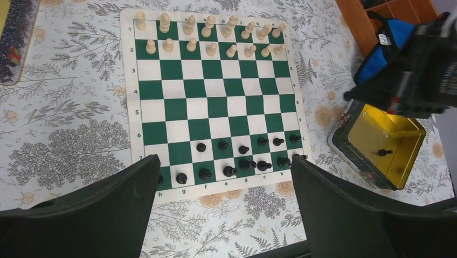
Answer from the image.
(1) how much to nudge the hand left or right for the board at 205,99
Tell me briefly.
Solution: About 1.6 inches left.
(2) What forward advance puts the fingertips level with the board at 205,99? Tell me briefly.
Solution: About 8.9 inches, forward only.
